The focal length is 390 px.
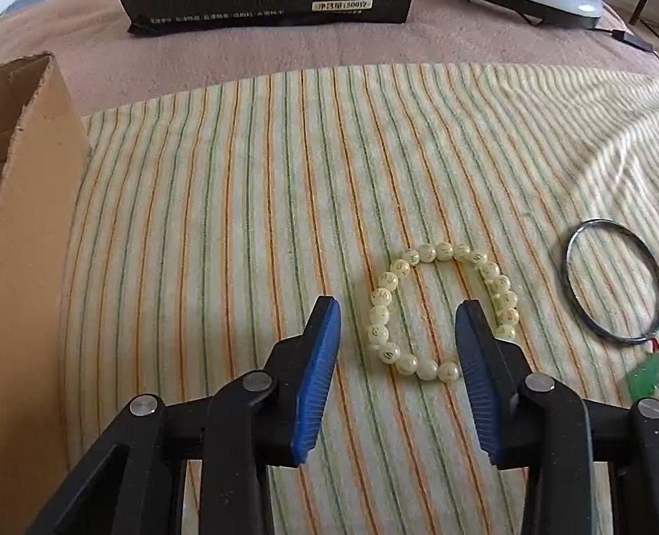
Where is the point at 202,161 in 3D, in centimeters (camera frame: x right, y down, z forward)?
(-6.3, -4.9, 17.5)

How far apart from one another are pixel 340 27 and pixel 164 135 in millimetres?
160

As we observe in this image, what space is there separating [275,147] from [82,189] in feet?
0.344

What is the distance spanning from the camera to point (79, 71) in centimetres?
21.9

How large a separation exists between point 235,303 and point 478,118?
0.534ft

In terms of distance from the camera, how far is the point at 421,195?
0.169 meters

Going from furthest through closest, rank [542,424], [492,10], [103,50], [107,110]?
[492,10]
[103,50]
[107,110]
[542,424]

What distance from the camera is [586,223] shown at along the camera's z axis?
0.161 m

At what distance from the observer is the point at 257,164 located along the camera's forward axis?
17.5cm

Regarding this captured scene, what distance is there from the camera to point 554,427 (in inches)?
2.37

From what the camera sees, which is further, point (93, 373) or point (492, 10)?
point (492, 10)

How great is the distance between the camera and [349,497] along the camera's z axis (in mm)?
113

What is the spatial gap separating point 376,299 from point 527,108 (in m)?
0.164

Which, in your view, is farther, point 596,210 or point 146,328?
point 596,210

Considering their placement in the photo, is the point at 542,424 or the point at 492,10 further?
the point at 492,10

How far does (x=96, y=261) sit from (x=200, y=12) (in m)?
0.199

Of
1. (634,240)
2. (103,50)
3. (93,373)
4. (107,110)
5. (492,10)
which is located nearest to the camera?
(93,373)

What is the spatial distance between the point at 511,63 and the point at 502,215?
15.9 cm

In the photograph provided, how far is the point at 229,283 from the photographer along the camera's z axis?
148 mm

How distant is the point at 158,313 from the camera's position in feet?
0.461

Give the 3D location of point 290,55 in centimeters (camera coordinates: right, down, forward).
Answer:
(-3.0, -13.7, 22.5)

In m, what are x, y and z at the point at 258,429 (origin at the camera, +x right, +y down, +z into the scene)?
(-0.015, 0.034, 0.074)

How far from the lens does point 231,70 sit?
0.708 ft
